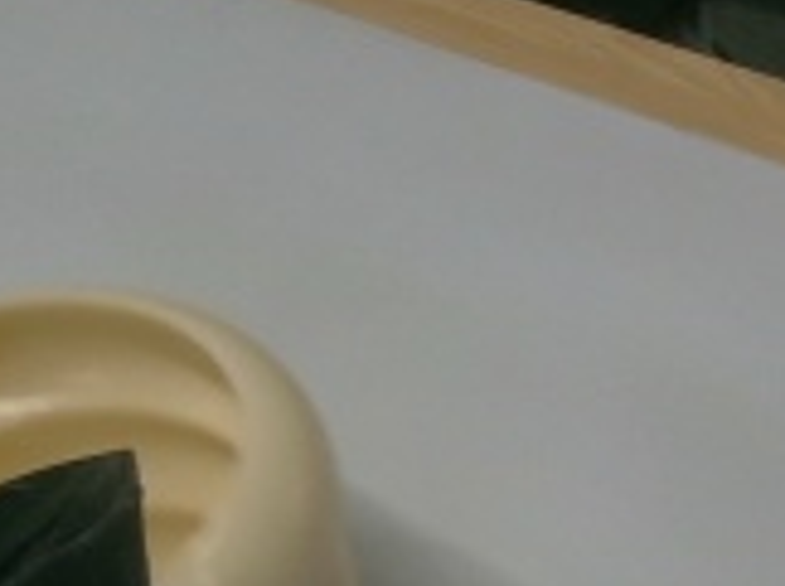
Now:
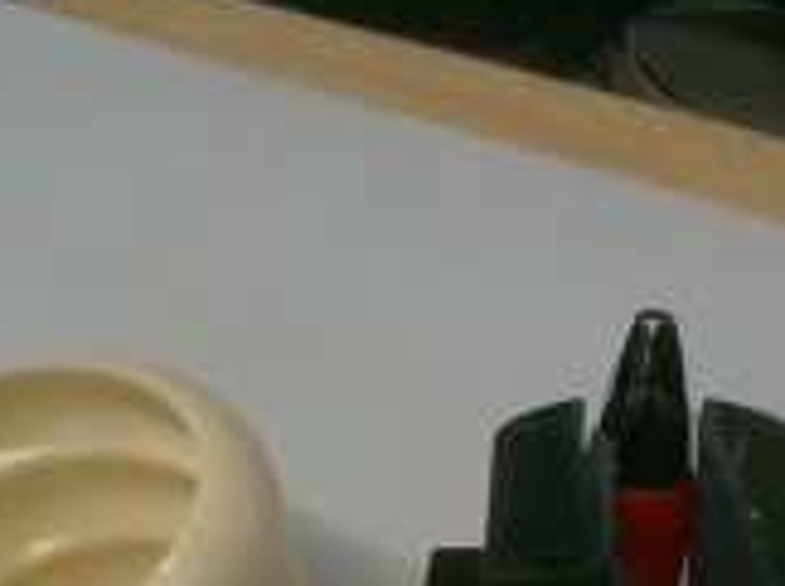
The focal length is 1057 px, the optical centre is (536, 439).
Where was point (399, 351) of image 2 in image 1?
[468, 317]
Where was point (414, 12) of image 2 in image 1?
out of view
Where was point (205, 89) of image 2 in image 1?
[272, 23]
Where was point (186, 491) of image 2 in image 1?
[226, 459]
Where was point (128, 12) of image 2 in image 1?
out of view
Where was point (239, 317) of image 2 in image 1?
[294, 268]
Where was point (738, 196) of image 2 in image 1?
out of view
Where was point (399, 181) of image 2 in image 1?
[476, 133]
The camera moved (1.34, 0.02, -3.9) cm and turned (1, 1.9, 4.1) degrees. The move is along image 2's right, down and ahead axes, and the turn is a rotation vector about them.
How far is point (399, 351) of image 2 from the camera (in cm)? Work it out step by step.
In image 1: (468, 317)
Lens distortion: small
With the camera's turn undone = (468, 317) rotated by (-1, -1.9, -4.1) degrees = (425, 342)
Disparity in x = 425 - 399 = 26 px
Pixels from centre = 425 - 536 = -111 px
Depth = (focal length * move right - pixels from centre * move ahead) / disparity = (1057 * 1.34 - (-111) * (-3.9)) / 26 = (1416.38 - 432.9) / 26 = 983.48 / 26 = 37.8 cm
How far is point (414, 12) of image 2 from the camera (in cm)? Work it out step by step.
In image 1: out of view, so can't triangulate
Depth by eye: about 161.1 cm
